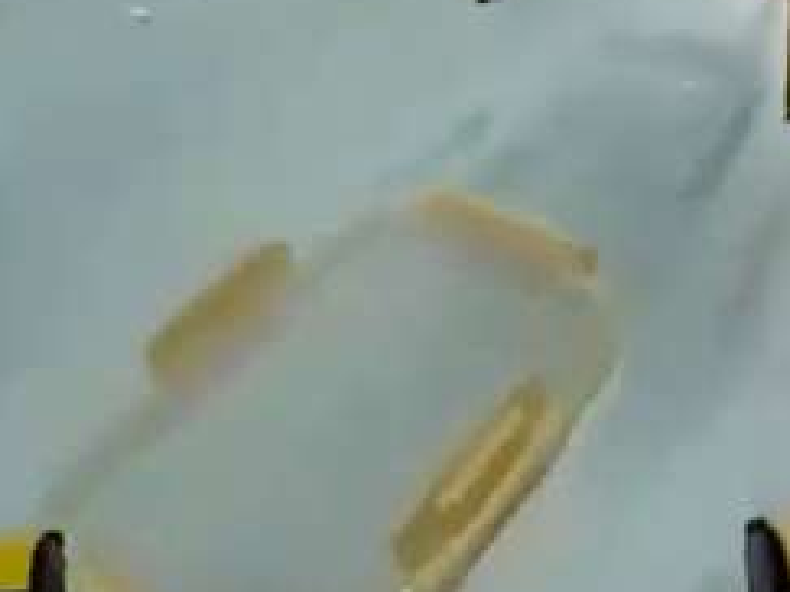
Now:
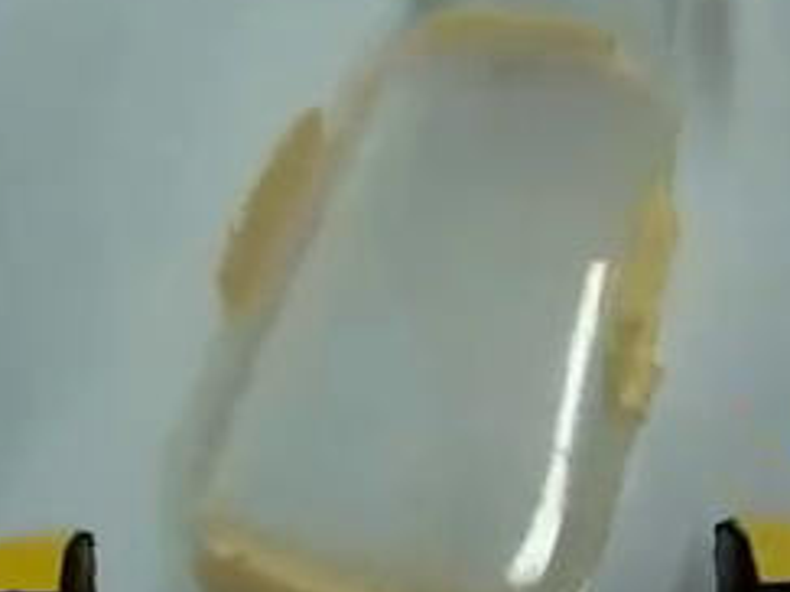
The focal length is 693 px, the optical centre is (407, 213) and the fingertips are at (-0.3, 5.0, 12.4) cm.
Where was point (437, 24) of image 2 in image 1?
[439, 197]
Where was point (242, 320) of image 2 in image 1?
[162, 394]
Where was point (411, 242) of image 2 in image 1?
[322, 377]
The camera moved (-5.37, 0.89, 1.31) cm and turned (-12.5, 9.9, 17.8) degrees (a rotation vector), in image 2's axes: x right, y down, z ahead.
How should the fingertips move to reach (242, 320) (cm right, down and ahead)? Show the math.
In image 1: (162, 394)
Lens distortion: significant, but it mostly cancels in the depth
Without the rotation = (162, 394) rotated by (12.5, -9.9, -17.8) degrees = (81, 334)
Disparity in x = 81 - 242 = -161 px
Pixels from centre = 81 - 407 = -326 px
Depth = (focal length * move right - pixels from centre * move ahead) / disparity = (693 * (-5.37) - (-326) * 1.31) / (-161) = (-3721.41 - (-427.06)) / (-161) = -3294.35 / (-161) = 20.5 cm
Right of the camera: about -5.0 cm
Down from the camera: about 3.2 cm
Offset = (right, down, depth) - fingertips = (-5.0, 3.2, 20.5) - (-0.3, 5.0, 12.4) = (-4.7, -1.8, 8.1) cm
Between the fingers? no
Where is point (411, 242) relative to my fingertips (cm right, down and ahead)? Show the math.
In image 1: (322, 377)
Lens distortion: small
Without the rotation = (322, 377) rotated by (12.5, -9.9, -17.8) degrees = (235, 264)
Disparity in x = 235 - 411 = -176 px
Pixels from centre = 235 - 407 = -172 px
Depth = (focal length * move right - pixels from centre * move ahead) / disparity = (693 * (-5.37) - (-172) * 1.31) / (-176) = (-3721.41 - (-225.32)) / (-176) = -3496.09 / (-176) = 19.9 cm
Right of the camera = (x - centre x) * depth / focal length = (411 - 407) * 19.9 / 693 = 0.1 cm
Down from the camera = (y - centre y) * depth / focal length = (242 - 213) * 19.9 / 693 = 0.8 cm
Offset = (right, down, depth) - fingertips = (0.1, 0.8, 19.9) - (-0.3, 5.0, 12.4) = (0.4, -4.2, 7.5) cm
Between the fingers? no
